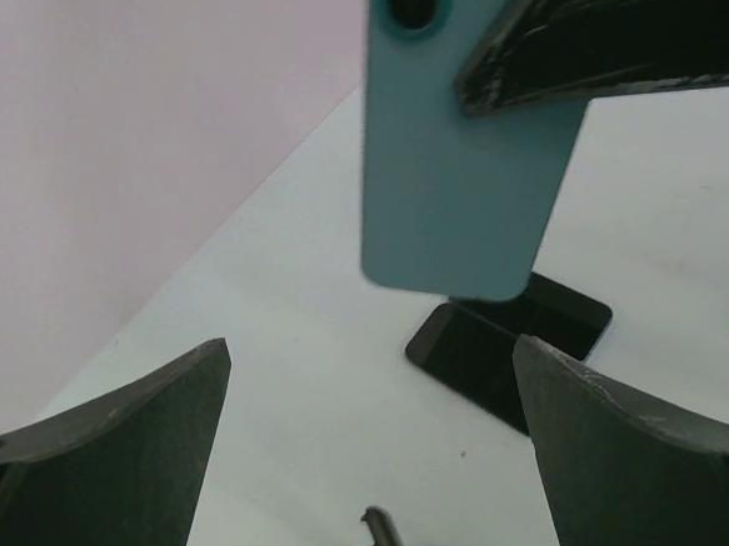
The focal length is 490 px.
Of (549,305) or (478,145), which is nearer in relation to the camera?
(478,145)

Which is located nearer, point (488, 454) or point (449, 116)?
point (449, 116)

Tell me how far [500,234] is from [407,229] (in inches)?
1.40

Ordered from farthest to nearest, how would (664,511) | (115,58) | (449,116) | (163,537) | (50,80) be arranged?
(115,58) → (50,80) → (449,116) → (163,537) → (664,511)

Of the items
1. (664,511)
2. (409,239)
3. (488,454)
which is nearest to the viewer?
(664,511)

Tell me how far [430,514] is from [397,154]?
0.32 metres

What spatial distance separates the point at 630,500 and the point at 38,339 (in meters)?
0.64

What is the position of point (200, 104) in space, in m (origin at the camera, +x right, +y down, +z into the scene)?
(-0.203, -0.209, 0.613)

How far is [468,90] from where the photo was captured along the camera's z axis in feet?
0.48

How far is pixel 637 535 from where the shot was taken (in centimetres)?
7.8

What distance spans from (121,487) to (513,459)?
1.194 ft

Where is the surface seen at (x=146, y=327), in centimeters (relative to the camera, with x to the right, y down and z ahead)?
(-27.3, 6.9, 62.2)

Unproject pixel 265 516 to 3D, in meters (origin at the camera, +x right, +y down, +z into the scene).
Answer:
(-0.087, 0.215, 0.429)

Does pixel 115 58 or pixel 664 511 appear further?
pixel 115 58

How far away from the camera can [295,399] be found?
0.49 metres

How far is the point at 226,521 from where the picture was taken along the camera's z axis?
43.8 cm

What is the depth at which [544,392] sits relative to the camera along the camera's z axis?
4.80 inches

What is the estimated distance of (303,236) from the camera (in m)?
0.63

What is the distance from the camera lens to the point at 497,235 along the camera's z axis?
0.599 ft

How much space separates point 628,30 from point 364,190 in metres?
0.10

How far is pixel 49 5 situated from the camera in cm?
46.9

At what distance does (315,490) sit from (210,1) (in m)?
0.55

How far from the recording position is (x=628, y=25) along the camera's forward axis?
124 mm
